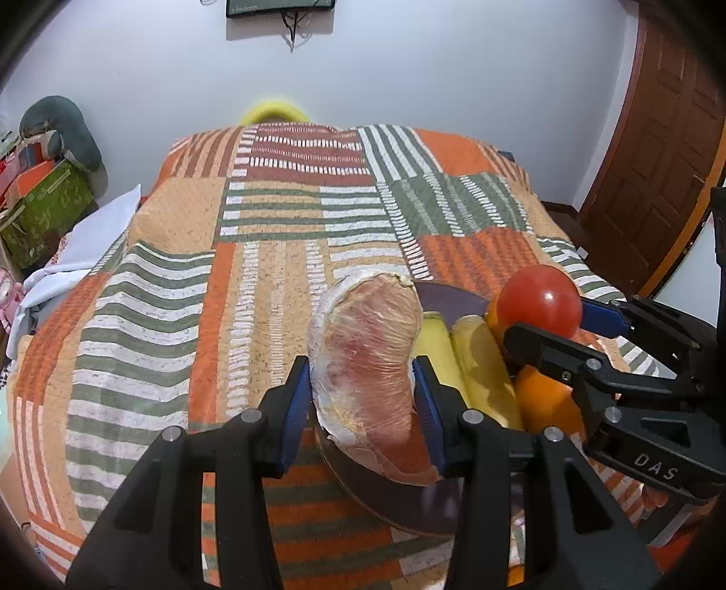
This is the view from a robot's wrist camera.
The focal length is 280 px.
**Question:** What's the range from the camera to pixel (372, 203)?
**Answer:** 0.337 metres

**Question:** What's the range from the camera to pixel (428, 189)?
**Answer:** 0.348 metres

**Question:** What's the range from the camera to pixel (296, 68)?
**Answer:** 0.799 metres

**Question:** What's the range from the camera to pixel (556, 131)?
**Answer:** 1.164 metres

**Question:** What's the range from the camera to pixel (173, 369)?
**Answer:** 0.162 metres

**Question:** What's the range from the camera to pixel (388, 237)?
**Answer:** 0.300 metres

